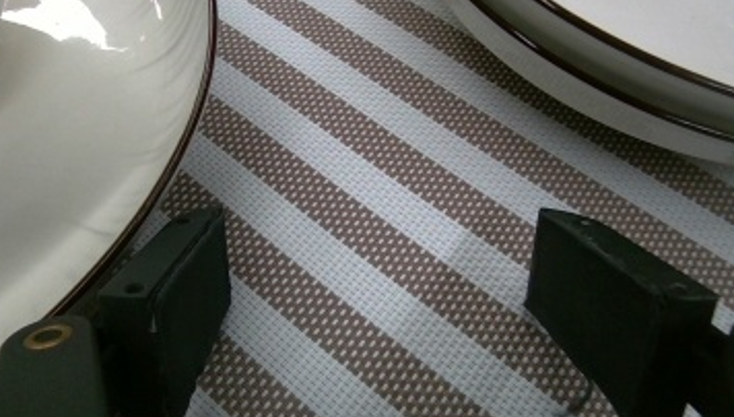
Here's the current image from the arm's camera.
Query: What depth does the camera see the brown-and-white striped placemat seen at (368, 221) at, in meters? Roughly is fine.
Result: 0.11m.
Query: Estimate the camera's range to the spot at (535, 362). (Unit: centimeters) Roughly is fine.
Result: 10cm.
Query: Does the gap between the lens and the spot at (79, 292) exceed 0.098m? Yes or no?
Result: No.
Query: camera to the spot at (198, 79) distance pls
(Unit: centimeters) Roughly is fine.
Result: 9cm.
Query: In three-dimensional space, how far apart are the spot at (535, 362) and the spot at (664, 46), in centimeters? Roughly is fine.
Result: 10cm.
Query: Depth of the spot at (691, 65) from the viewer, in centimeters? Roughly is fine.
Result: 13cm.
